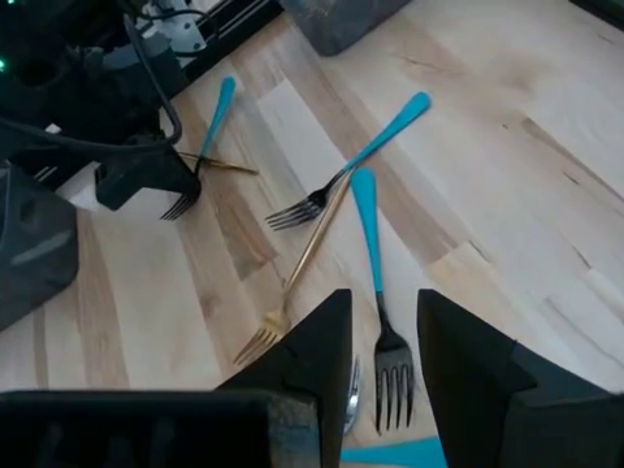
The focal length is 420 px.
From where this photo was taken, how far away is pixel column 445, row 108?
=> Around 34.5 centimetres.
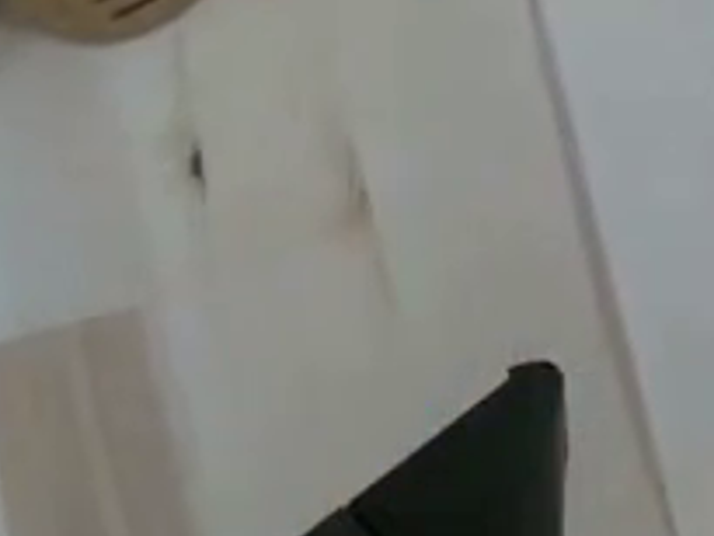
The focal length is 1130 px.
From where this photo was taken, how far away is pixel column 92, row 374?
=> Around 25.1 centimetres.
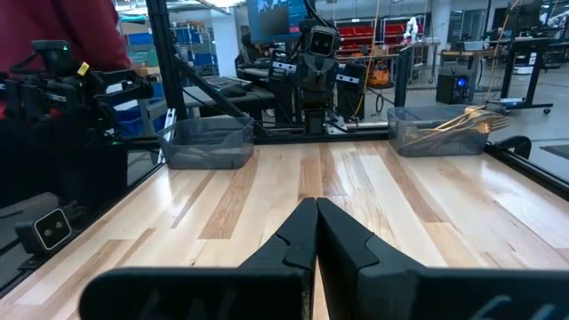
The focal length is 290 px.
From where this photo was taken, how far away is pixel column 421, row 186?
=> Around 49.9 centimetres.
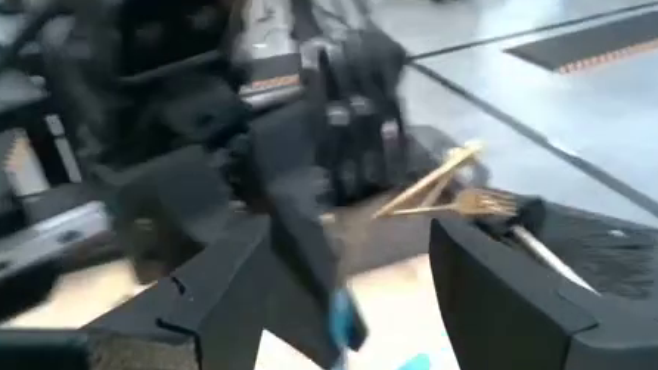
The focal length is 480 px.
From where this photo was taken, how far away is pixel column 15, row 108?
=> Around 81.2 centimetres.
